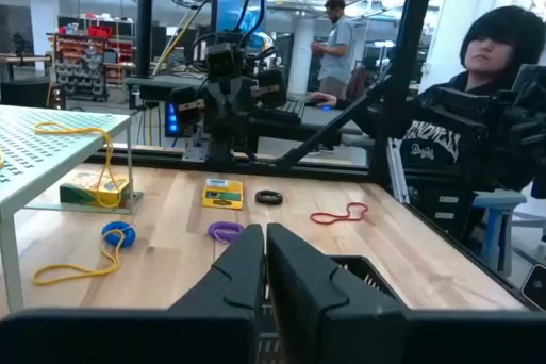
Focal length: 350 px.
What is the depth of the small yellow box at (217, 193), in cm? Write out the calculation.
True size ≈ 7.1 cm
Edge pixels: (203, 192), (242, 195)
Apparent size = √((242 - 203)² + (195 - 192)²) = 39 px
Depth = focal length · true size / apparent size = 350 · 7.1 / 39 = 63.7 cm
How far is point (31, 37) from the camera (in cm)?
406.5
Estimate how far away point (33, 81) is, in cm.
402.0
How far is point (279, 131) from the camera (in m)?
1.140
